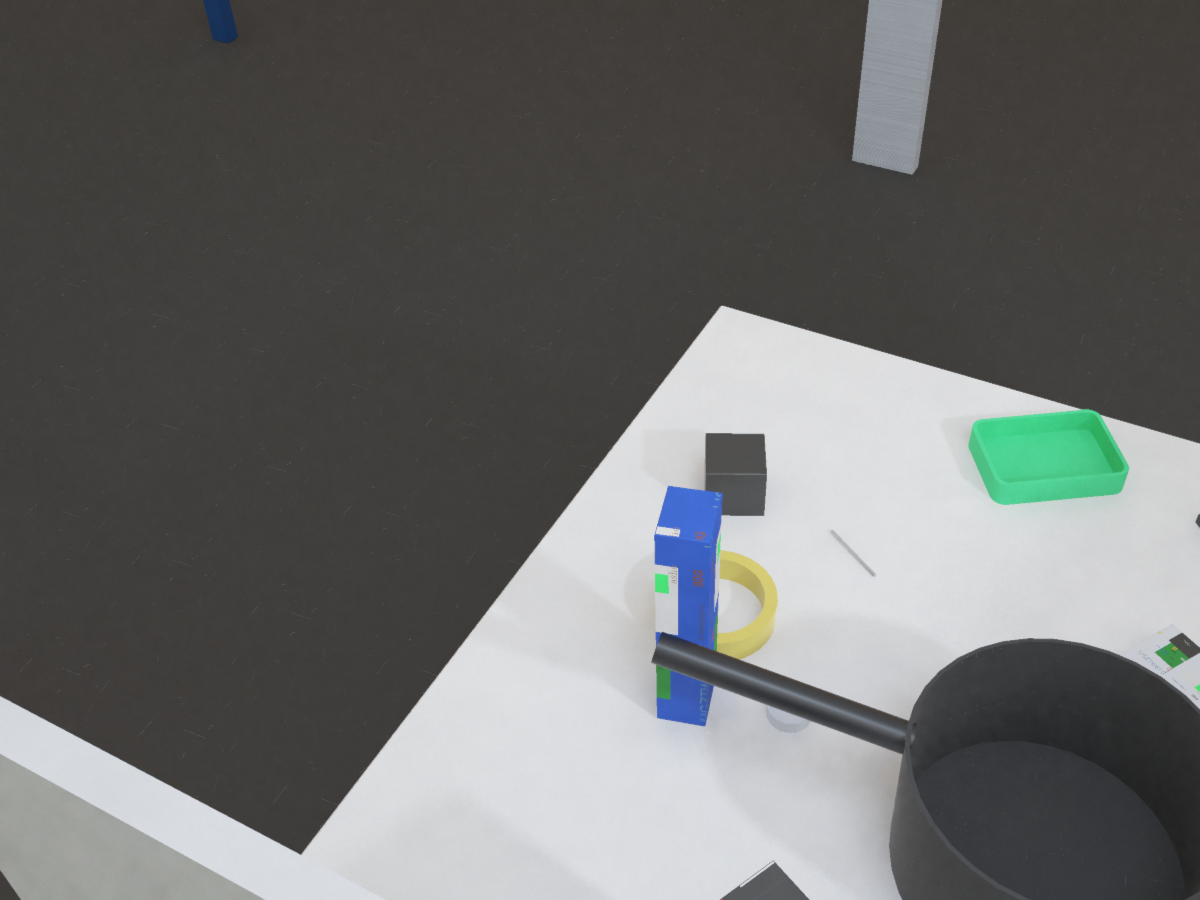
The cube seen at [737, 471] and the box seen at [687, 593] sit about 241 mm from each other.
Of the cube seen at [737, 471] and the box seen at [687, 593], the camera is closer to the box.
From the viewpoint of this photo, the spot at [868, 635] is 1027 mm away.
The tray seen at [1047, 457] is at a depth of 1159 mm.
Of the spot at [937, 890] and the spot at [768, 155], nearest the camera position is the spot at [937, 890].
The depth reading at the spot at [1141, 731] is 882 mm.
